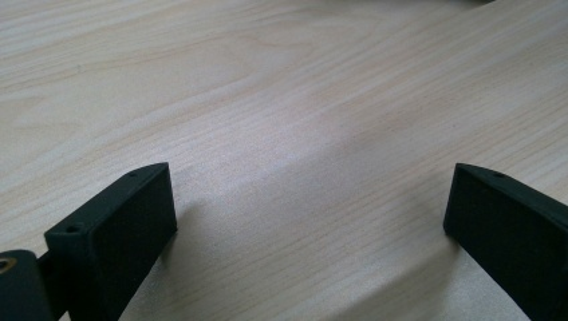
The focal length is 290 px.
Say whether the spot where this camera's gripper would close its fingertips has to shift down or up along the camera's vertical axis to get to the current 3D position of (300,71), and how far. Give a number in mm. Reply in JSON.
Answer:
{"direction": "up", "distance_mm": 60}

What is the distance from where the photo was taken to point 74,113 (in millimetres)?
156

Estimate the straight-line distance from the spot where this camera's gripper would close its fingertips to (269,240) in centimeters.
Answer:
3.4

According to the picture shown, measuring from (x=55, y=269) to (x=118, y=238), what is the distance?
0.01m

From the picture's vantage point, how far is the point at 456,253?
12.4 centimetres

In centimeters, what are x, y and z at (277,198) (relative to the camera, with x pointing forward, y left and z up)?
(13.5, 0.3, -1.8)

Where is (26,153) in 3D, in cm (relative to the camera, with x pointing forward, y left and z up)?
(14.4, 12.9, 0.4)

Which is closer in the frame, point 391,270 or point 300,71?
point 391,270

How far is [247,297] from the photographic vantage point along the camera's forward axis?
11.5 centimetres

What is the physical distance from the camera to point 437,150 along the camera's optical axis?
14.8cm

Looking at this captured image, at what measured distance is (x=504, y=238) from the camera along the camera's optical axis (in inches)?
2.98

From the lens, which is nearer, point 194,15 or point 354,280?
point 354,280

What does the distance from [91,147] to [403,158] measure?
157 mm

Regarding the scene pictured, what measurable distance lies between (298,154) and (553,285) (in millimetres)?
102

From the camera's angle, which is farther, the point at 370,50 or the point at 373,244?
the point at 370,50

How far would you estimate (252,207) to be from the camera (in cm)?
13.3

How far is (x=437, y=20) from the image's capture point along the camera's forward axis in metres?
0.19

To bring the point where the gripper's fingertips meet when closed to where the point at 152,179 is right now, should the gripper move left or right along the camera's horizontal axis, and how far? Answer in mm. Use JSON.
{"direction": "left", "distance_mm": 49}

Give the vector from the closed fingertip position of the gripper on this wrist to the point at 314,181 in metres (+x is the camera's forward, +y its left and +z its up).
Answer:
(0.026, -0.005, -0.002)

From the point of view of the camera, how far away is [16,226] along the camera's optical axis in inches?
4.99

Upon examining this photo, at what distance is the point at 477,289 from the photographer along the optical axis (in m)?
0.12

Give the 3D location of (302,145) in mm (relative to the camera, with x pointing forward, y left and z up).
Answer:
(148, -9, 8)

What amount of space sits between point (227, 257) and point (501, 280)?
9.5 cm

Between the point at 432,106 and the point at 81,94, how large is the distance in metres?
0.20

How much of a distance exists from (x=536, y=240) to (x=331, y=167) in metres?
0.09
